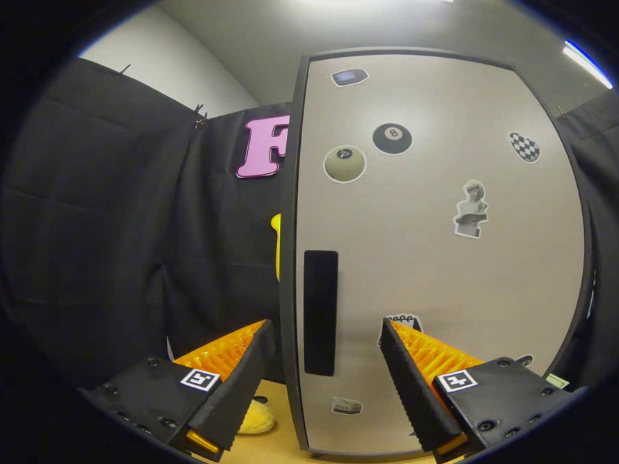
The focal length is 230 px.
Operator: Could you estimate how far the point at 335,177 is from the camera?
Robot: 22.7 centimetres
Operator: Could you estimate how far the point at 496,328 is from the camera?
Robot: 14.8 centimetres
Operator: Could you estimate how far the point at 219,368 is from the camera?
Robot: 8.2 centimetres
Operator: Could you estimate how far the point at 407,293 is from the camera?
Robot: 19.0 centimetres
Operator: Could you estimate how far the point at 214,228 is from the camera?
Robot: 82.6 centimetres
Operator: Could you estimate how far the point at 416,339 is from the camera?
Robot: 10.6 centimetres
